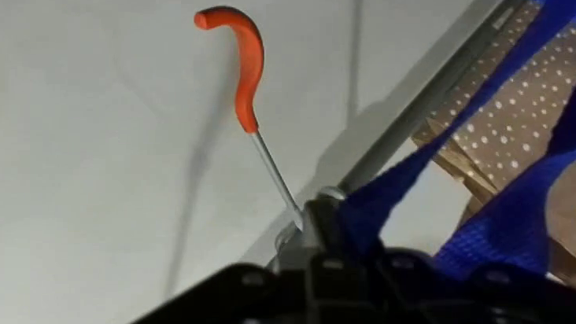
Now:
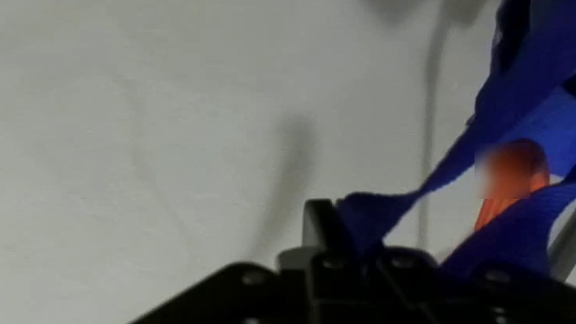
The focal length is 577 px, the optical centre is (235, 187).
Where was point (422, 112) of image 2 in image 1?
out of view
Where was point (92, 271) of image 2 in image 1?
[90, 148]
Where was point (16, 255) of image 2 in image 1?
[39, 142]
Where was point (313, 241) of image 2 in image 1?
on the gripper
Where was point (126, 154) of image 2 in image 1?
[103, 68]
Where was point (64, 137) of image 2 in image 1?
[58, 62]
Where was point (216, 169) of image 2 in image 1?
[171, 69]
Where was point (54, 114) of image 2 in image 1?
[49, 48]
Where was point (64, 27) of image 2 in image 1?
out of view
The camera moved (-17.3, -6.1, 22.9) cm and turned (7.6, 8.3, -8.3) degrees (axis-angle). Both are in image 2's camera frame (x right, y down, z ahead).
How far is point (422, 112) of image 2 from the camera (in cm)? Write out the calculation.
Match in image 1: out of view, so can't triangulate
Depth: about 76.1 cm
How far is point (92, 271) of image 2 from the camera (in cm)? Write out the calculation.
Match in image 1: (90, 148)
Lens distortion: small
Without the rotation = (90, 148) rotated by (-7.6, -8.3, 8.3) degrees = (0, 197)
Parallax in x = 0 - 92 = -92 px
Pixels from centre = 0 - 235 = -235 px
Depth = (focal length * move right - pixels from centre * move ahead) / parallax = (577 * (-17.3) - (-235) * 22.9) / (-92) = (-9982.1 - (-5381.5)) / (-92) = -4600.6 / (-92) = 50.0 cm
